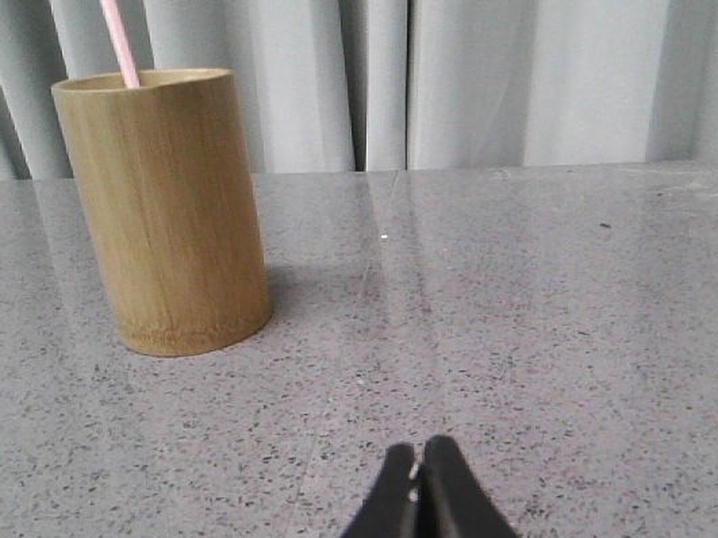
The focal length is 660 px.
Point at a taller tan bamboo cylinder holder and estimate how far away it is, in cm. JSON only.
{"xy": [158, 154], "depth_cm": 29.0}
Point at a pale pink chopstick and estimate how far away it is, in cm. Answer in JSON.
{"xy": [126, 54], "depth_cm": 33.3}
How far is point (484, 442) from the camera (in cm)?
26.1
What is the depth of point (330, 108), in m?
0.646
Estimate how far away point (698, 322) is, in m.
0.344
